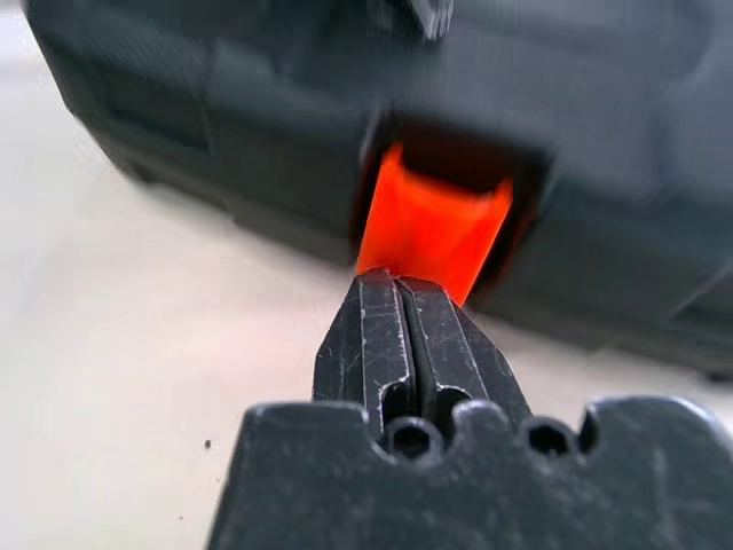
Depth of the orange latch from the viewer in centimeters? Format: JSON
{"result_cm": 8.7}

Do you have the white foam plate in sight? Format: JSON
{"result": false}

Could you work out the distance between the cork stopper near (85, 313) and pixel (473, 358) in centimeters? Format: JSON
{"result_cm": null}

